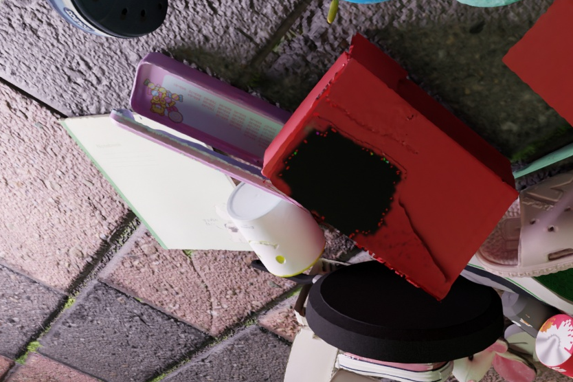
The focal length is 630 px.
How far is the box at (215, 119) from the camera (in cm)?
65.9
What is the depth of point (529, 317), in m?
0.80
